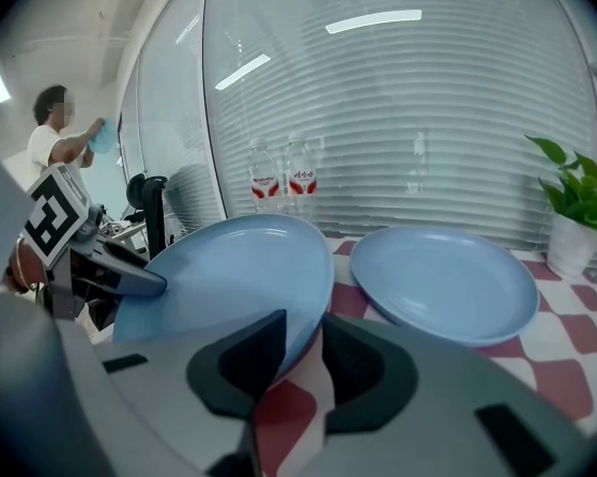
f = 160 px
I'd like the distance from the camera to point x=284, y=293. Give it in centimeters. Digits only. 14.8
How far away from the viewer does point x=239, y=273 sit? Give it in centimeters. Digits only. 18.1
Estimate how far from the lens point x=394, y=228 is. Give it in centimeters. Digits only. 26.5
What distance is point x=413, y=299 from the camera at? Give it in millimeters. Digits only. 154
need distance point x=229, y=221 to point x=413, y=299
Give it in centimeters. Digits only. 25.6
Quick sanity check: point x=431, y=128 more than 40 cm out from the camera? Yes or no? No
